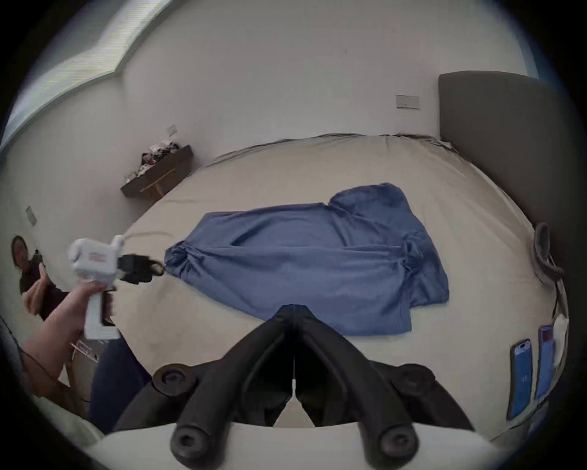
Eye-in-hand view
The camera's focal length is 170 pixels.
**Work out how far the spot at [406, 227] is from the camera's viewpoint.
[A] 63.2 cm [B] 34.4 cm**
[B]

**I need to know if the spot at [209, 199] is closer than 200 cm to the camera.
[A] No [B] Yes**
[B]

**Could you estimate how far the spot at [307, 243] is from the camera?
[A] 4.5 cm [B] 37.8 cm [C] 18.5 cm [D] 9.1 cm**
[B]

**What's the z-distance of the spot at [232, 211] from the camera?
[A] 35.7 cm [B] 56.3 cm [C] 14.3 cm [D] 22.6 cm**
[B]

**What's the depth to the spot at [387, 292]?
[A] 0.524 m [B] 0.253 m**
[B]

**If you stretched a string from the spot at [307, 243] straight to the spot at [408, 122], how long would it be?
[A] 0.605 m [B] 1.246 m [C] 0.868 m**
[B]

